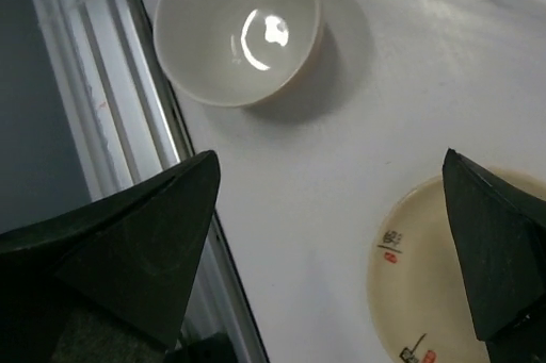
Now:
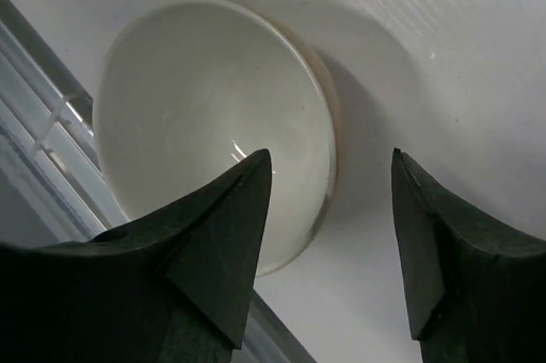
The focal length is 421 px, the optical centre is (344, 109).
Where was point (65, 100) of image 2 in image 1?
out of view
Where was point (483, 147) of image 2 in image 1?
[393, 101]
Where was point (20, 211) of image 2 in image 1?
[32, 48]
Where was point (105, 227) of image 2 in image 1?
[101, 80]
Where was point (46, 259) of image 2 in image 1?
on the gripper
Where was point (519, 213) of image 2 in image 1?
[399, 148]
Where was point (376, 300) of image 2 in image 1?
[286, 186]
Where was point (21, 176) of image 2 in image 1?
[49, 22]
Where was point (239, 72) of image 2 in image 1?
[259, 6]
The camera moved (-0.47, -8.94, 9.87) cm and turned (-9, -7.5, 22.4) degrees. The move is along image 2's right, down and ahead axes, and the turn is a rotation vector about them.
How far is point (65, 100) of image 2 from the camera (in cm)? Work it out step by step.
In image 1: out of view, so can't triangulate
Estimated depth ≈ 27.6 cm
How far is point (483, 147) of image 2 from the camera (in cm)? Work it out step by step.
In image 1: (393, 101)
Lens distortion: small
Without the rotation = (393, 101) rotated by (9, 7.5, -22.4) degrees = (430, 5)
Shift in y = 5 - 147 = -142 px
Pixels from centre = 5 - 109 = -104 px
Depth = (focal length * move down - pixels from centre * move ahead) / shift = (421 * (-8.94) - (-104) * 9.87) / (-142) = (-3763.74 - (-1026.48)) / (-142) = -2737.26 / (-142) = 19.3 cm
